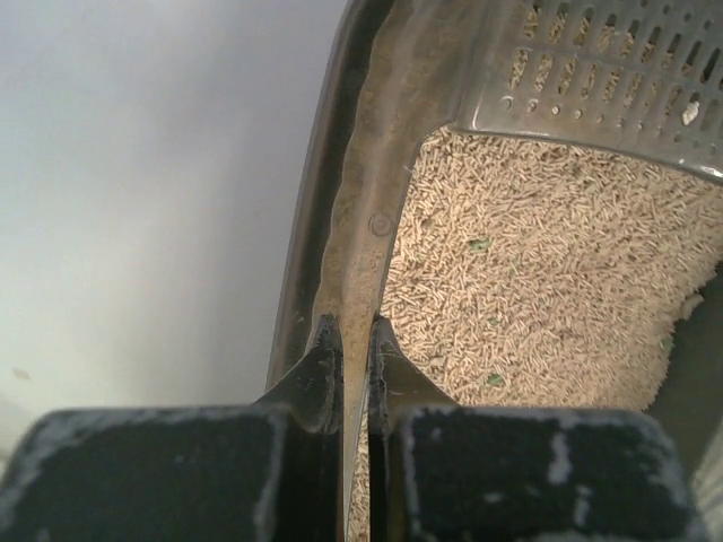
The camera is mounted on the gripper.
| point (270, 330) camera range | 22.9 cm. |
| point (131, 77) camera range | 17.9 cm. |
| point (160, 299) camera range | 21.0 cm. |
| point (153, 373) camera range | 22.0 cm. |
